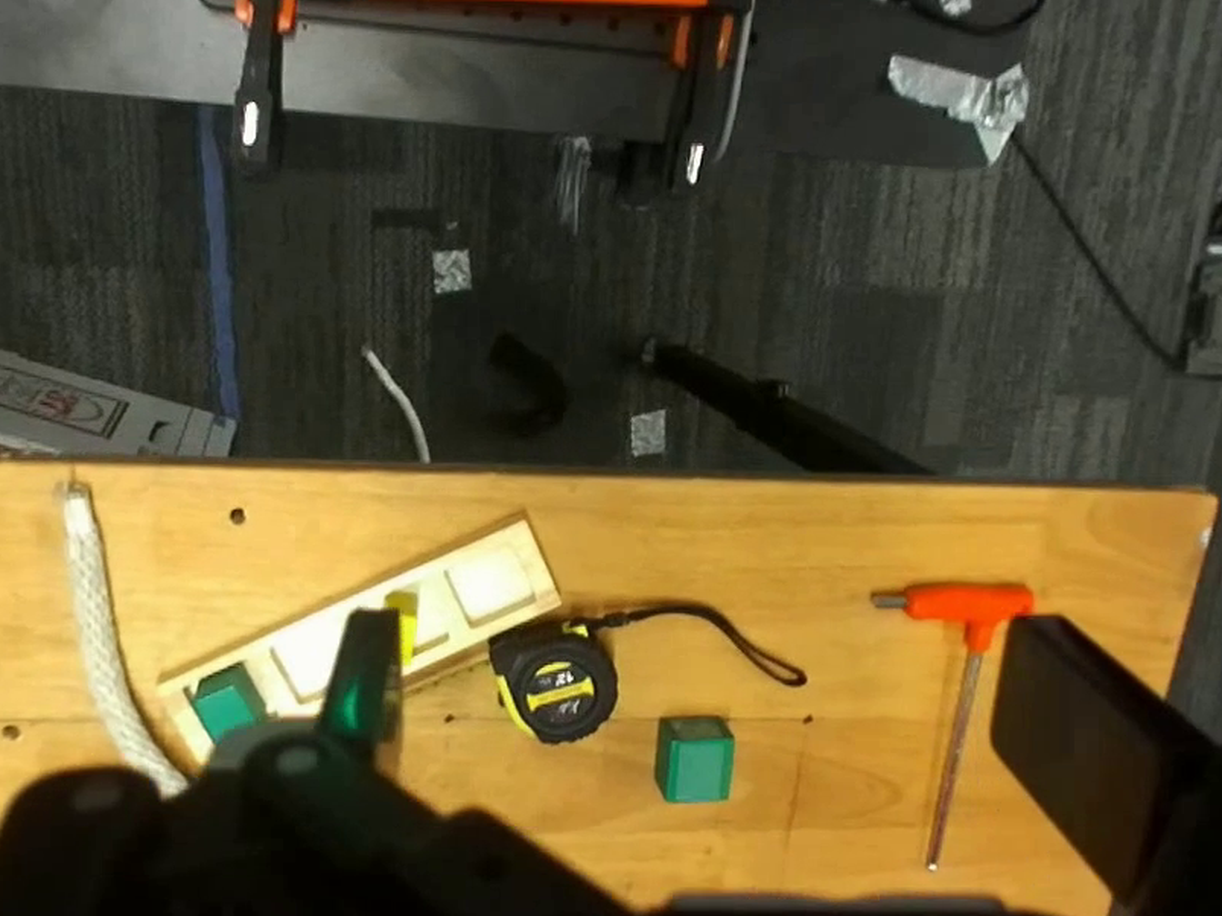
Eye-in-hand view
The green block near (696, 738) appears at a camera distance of 24.8 inches.
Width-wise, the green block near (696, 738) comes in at 1.7 inches.
